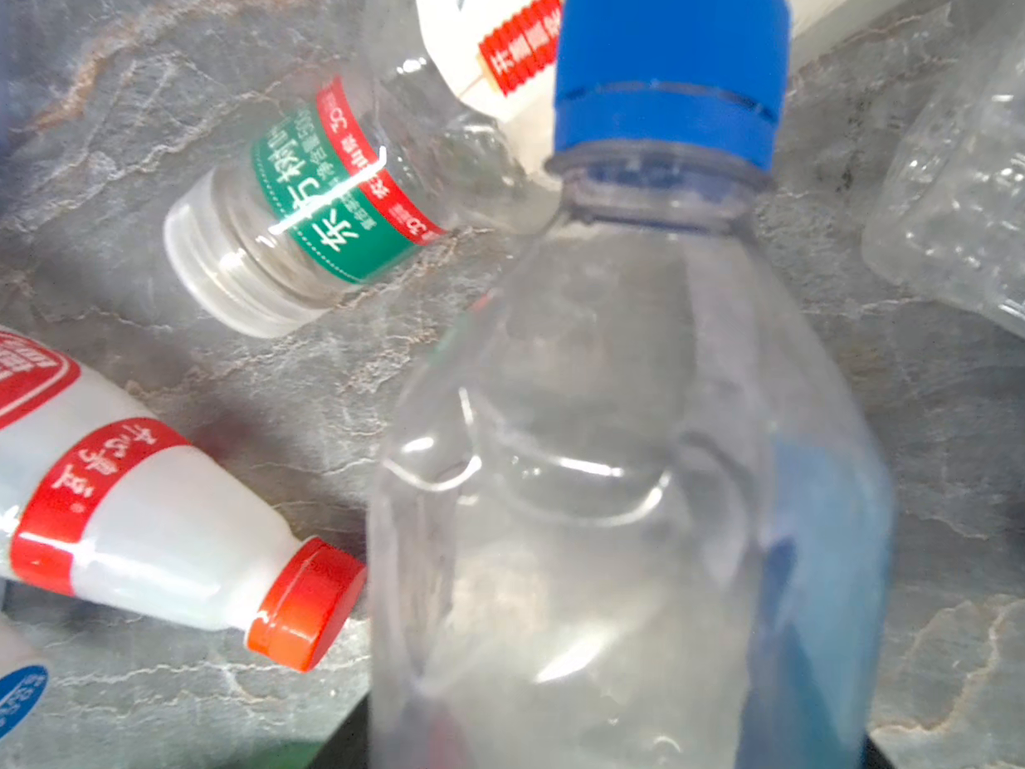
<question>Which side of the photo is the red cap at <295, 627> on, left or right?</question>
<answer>left</answer>
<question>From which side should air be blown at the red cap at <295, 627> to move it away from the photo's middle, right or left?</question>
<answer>right</answer>
